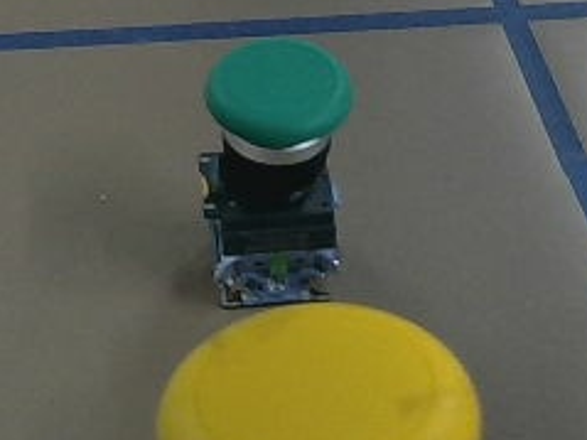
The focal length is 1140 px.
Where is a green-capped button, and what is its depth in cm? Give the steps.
Pixel: (276, 94)
Endpoints: (207, 94), (352, 94)
Apparent size = 352 - 207 = 145 px
True size ≈ 3.7 cm
Distance from the camera = focal length × true size / apparent size = 1140 × 3.7 / 145 = 29.1 cm
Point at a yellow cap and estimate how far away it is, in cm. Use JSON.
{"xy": [320, 421], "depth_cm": 14.0}
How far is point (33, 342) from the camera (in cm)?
32.9
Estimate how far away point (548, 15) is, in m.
0.44
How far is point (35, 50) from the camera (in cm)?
42.4
